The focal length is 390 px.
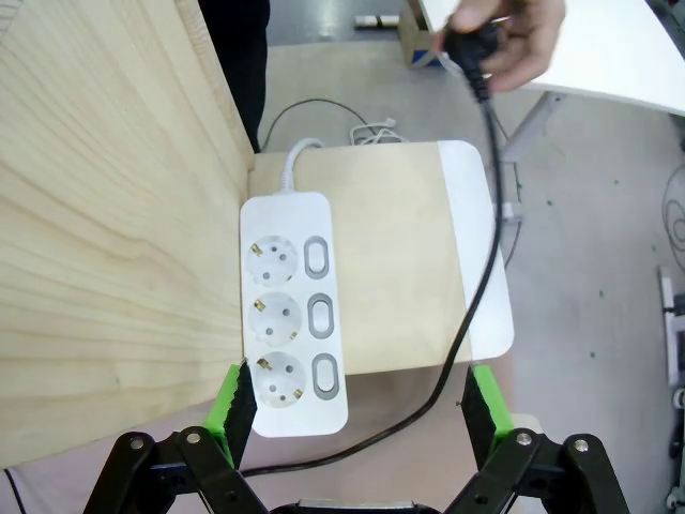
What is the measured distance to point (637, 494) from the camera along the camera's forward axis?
43.85 inches

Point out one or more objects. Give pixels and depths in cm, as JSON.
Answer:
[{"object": "white three-socket power strip", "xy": [288, 311], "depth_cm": 27.3}]

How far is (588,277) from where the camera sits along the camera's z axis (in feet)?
4.26

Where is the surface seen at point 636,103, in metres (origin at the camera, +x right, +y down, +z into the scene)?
(0.473, -0.263, 0.456)

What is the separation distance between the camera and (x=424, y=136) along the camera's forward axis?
55.63 inches

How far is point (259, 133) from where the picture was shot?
1405mm

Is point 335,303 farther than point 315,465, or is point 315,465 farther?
point 315,465

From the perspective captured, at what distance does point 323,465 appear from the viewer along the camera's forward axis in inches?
12.85

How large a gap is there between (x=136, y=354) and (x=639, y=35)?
0.88 metres

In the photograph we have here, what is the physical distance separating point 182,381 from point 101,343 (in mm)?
62

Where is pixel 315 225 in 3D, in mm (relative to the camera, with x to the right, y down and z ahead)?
(-21, -30, 282)

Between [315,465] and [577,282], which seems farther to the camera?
[577,282]

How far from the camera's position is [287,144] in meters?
1.39

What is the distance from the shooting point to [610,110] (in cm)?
149.3

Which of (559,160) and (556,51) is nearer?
(556,51)

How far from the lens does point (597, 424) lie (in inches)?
46.63

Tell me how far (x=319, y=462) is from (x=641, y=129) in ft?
7.01

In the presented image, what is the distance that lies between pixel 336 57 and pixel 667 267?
1.76 m
